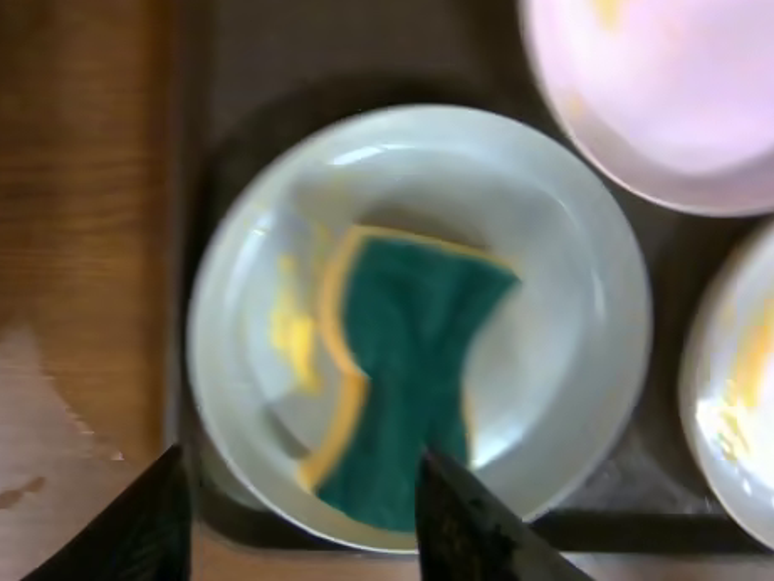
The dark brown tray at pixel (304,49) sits 178 mm from the gripper's fingertips.
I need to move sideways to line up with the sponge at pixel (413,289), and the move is 39 mm right.
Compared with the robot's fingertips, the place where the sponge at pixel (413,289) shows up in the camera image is higher.
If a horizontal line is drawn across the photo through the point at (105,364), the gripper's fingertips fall below it.
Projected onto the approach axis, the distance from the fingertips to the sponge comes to 108 mm.
